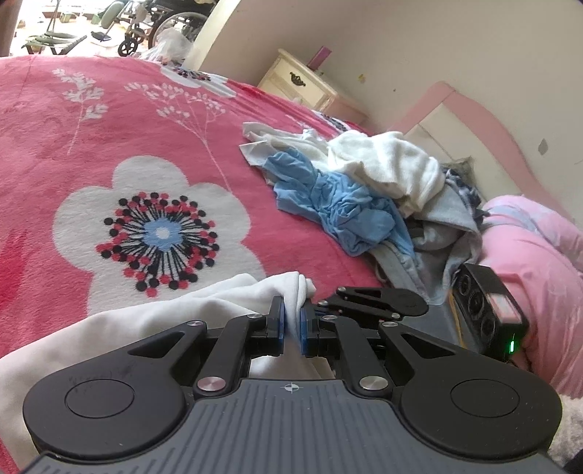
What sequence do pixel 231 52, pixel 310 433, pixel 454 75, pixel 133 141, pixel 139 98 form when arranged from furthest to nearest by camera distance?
pixel 231 52 → pixel 454 75 → pixel 139 98 → pixel 133 141 → pixel 310 433

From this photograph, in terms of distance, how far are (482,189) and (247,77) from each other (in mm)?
1489

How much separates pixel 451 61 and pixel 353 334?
163.2 cm

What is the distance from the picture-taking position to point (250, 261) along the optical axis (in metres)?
0.312

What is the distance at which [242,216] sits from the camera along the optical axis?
355 mm

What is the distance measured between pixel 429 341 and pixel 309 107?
4.560 ft

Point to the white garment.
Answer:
(145, 318)

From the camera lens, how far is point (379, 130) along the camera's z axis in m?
1.423

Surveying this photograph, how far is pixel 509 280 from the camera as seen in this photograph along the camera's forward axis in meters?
0.340

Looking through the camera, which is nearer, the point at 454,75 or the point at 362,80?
the point at 454,75

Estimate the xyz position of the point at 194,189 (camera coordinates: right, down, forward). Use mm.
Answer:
(-127, -63, 333)

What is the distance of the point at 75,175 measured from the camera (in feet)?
0.742

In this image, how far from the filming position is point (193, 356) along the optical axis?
7.6cm

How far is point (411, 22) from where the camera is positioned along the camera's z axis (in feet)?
3.692

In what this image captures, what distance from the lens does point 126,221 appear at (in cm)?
24.3

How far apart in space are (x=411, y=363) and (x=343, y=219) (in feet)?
1.262

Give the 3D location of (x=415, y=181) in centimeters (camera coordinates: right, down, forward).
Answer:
(25.4, -11.3, 50.3)

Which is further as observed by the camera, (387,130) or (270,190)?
(387,130)

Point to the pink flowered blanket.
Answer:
(54,153)
